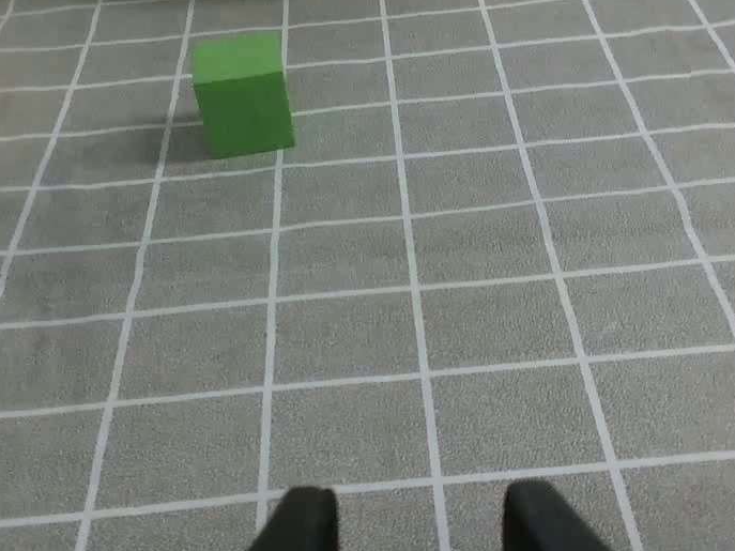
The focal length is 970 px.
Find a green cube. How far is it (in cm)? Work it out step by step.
Location: (243, 96)
Edges: (232, 37), (251, 154)
Apparent size = sqrt((251 - 232)^2 + (154 - 37)^2) = 119 px
Actual size: about 4.9 cm
Depth = focal length * actual size / apparent size = 970 * 4.9 / 119 = 39.9 cm
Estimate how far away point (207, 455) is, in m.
0.289
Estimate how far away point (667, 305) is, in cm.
33.4
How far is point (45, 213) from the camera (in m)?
0.380
